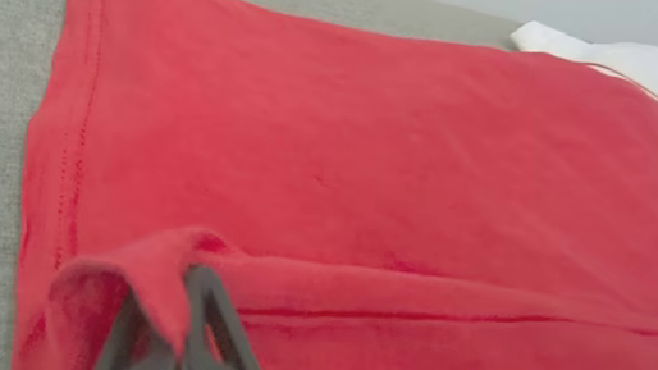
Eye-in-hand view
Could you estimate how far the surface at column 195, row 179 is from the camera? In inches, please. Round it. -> 8
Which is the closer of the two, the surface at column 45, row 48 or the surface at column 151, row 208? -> surface at column 151, row 208
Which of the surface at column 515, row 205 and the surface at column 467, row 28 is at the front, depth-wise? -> surface at column 515, row 205
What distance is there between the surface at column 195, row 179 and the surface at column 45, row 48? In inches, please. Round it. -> 3
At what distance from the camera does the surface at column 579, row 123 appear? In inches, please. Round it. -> 13
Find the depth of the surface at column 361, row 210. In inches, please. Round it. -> 9
